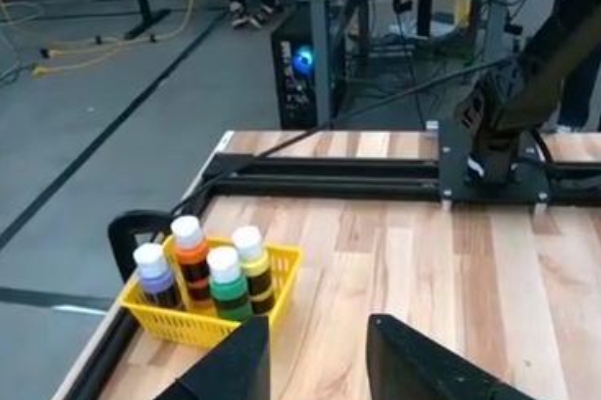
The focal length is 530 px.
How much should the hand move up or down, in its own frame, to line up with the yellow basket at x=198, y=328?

Down 18.1 cm.

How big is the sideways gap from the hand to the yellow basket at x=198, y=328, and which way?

Left 8.3 cm.

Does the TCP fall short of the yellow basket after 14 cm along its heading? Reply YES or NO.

YES.

